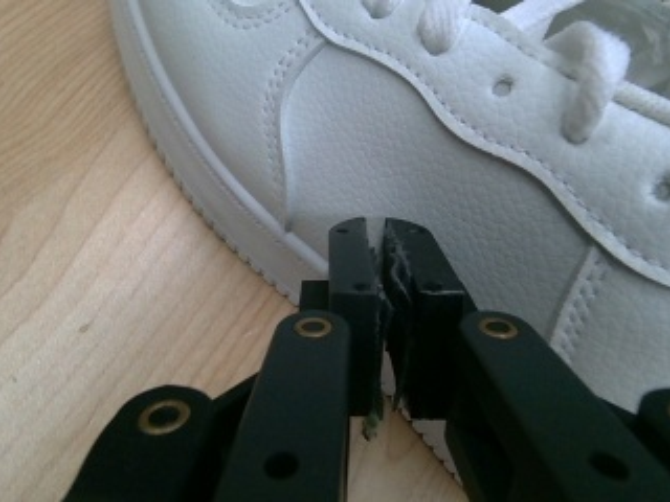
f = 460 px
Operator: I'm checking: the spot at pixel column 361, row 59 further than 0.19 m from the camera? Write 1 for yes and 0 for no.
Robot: 0
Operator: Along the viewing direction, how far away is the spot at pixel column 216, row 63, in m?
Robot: 0.130 m
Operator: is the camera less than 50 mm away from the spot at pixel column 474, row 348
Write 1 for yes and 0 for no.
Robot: 0
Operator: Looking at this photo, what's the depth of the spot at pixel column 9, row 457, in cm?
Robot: 10.9 cm
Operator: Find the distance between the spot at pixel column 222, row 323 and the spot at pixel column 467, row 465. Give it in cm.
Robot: 8.4 cm
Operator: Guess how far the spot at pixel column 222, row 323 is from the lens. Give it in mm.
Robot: 135 mm
